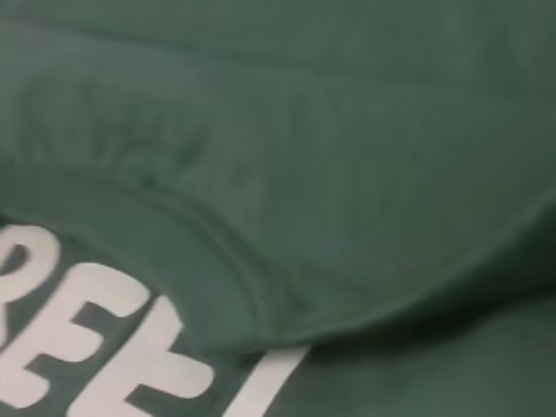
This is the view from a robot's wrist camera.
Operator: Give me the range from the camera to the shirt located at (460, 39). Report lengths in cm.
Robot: 33.6 centimetres
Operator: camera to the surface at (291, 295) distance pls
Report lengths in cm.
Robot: 31.1 centimetres
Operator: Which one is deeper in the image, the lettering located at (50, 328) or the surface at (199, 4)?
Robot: the surface at (199, 4)
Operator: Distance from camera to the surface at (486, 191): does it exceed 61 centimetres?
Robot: no
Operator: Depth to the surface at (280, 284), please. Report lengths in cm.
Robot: 31.5 centimetres
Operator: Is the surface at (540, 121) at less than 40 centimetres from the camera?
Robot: yes
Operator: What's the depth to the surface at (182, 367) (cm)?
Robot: 31.6 centimetres
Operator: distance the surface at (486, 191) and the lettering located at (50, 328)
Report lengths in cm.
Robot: 14.2 centimetres
